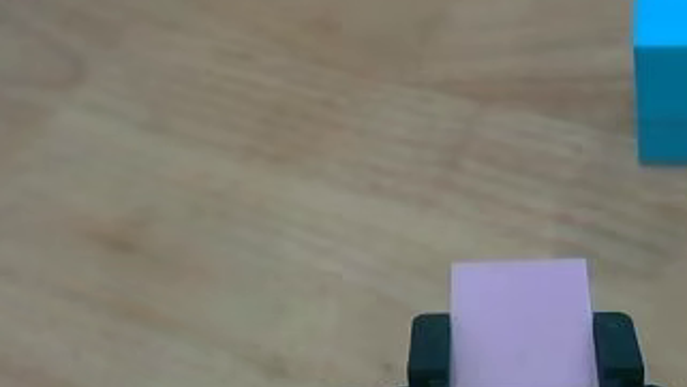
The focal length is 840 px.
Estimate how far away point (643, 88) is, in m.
0.229
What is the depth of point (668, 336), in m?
0.227
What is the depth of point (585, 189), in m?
0.261
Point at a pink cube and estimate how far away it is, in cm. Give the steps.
Location: (525, 370)
Edge pixels: (452, 349), (593, 349)
Size in the image = 593 − 452 = 141 px
Physical size ≈ 2.9 cm
Depth = focal length × physical size / size in the image = 840 × 2.9 / 141 = 17.3 cm
